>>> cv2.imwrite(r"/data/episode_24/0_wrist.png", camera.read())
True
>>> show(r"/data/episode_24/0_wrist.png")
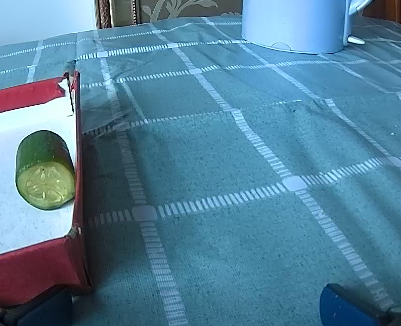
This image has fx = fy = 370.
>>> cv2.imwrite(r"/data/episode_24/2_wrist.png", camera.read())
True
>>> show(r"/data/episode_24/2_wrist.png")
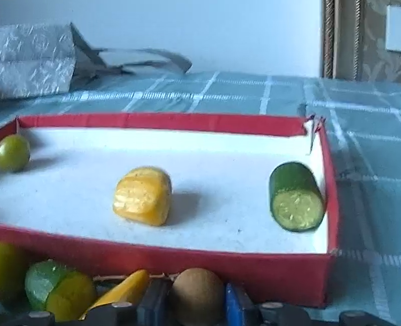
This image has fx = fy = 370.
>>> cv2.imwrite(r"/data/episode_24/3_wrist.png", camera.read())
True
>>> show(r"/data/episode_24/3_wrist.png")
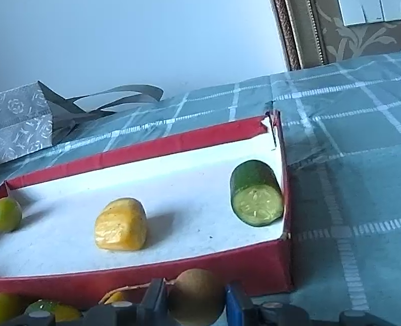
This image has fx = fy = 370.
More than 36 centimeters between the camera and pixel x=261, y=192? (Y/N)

N

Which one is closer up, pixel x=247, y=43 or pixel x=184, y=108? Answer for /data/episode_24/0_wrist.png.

pixel x=184, y=108

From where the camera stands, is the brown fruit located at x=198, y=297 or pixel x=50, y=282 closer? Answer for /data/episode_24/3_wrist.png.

Closer: the brown fruit located at x=198, y=297

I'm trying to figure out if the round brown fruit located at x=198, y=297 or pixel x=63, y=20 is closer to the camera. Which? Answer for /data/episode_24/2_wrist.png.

Looks like the round brown fruit located at x=198, y=297.

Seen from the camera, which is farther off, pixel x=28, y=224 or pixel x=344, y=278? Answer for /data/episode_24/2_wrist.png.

Probably pixel x=28, y=224.

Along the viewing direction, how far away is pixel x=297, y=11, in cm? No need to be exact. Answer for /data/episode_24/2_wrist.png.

About 72 centimeters.

